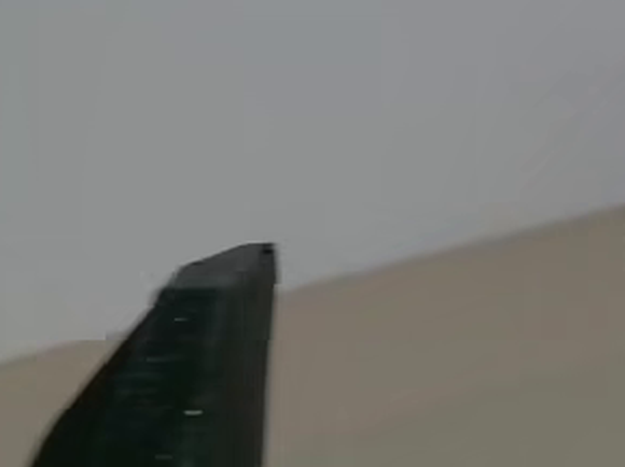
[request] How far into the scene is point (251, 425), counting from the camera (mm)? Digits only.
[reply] 85
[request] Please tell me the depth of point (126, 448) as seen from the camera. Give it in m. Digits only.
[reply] 0.066
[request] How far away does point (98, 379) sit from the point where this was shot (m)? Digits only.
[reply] 0.072
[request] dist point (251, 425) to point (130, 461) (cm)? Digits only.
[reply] 2.1
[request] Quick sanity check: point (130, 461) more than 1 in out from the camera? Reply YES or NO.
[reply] YES.
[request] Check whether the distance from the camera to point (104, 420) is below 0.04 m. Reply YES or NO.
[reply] NO.
